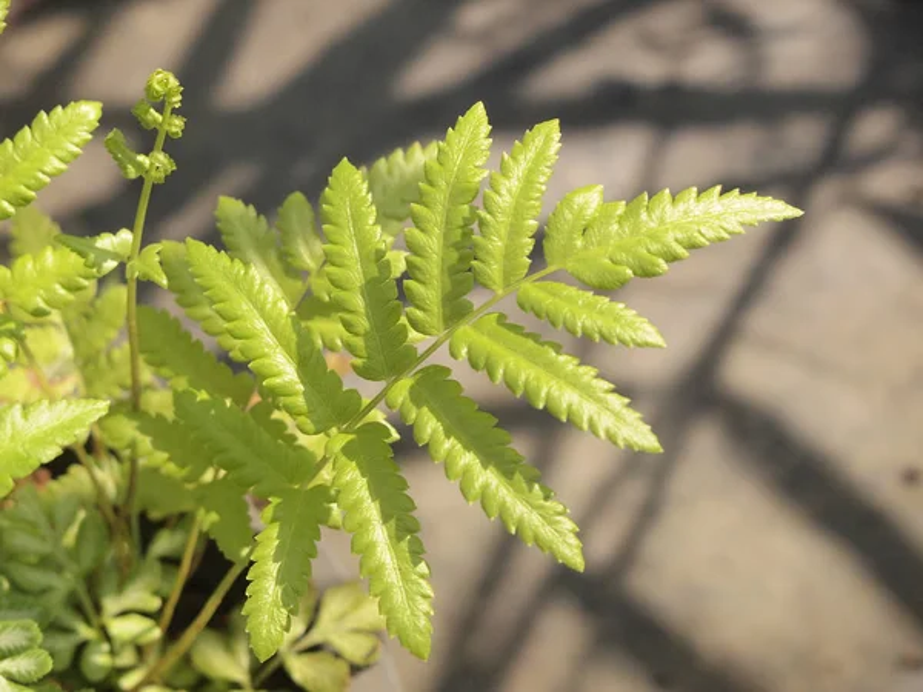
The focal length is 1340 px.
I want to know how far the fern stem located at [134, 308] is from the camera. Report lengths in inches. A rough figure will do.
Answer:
14
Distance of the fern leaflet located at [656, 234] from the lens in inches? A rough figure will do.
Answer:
12
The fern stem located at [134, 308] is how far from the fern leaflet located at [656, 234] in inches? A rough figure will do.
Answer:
5
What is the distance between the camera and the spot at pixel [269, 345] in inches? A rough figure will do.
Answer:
12
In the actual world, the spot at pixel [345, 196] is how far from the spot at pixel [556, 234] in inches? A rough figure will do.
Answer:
2
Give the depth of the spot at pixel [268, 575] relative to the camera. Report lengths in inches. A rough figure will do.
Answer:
12
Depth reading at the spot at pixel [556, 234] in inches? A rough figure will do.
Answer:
13
